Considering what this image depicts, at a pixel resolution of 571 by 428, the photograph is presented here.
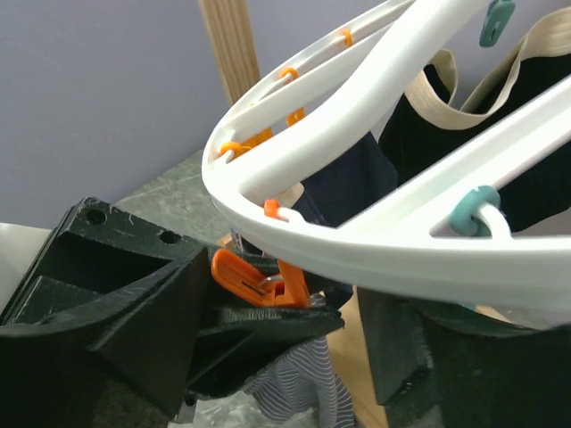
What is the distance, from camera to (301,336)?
0.496ft

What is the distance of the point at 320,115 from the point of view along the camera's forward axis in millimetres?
152

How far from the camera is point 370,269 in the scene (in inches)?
3.11

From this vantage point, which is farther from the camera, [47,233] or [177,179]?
[177,179]

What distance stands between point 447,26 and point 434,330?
0.140m

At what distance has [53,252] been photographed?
0.471 ft

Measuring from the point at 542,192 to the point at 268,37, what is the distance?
1.695 feet

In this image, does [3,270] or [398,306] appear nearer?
[398,306]

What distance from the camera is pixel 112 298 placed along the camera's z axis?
0.296 ft

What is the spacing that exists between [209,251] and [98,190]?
0.715m

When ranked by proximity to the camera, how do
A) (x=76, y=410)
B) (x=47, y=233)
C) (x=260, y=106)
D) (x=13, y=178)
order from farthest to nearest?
1. (x=13, y=178)
2. (x=260, y=106)
3. (x=47, y=233)
4. (x=76, y=410)

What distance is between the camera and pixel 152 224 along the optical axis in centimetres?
16.4

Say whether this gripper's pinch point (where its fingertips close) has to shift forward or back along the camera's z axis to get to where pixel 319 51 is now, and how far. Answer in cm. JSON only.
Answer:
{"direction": "forward", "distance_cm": 13.3}

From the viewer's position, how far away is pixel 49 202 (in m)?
0.700

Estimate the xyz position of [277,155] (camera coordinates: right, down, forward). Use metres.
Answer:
(-0.007, -0.024, 0.148)

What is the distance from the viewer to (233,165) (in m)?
0.154

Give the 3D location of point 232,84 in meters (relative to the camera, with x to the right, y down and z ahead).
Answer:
(-0.072, -0.153, 0.418)

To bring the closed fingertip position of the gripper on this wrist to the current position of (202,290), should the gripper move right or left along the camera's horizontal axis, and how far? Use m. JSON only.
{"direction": "left", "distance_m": 0.030}

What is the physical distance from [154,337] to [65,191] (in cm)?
75.3

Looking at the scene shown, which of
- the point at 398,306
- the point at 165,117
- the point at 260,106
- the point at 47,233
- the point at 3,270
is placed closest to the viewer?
the point at 398,306

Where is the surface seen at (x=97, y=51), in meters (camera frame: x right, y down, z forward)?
(-0.348, -0.288, 0.619)

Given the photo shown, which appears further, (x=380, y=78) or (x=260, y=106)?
(x=260, y=106)

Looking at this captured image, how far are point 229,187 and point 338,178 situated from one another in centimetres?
29.3

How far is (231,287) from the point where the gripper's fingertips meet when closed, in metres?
0.024

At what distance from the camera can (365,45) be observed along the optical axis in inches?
9.06

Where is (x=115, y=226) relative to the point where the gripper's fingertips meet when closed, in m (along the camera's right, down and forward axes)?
(-0.073, -0.012, 0.006)

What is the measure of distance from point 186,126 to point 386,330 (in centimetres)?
80.4
